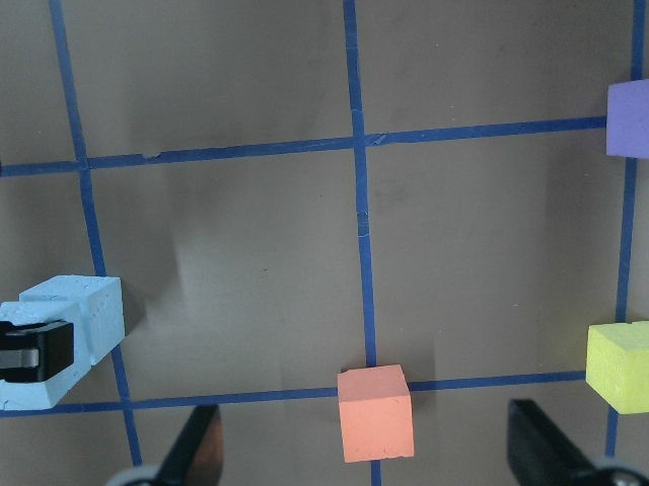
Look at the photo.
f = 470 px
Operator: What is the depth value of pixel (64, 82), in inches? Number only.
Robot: 15.8
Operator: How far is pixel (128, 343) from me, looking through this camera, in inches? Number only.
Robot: 17.9
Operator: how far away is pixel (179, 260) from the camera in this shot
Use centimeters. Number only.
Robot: 43.6
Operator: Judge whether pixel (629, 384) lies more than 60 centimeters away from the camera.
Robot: No.
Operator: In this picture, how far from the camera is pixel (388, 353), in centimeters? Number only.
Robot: 45.3
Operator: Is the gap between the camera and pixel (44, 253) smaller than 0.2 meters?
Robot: No.
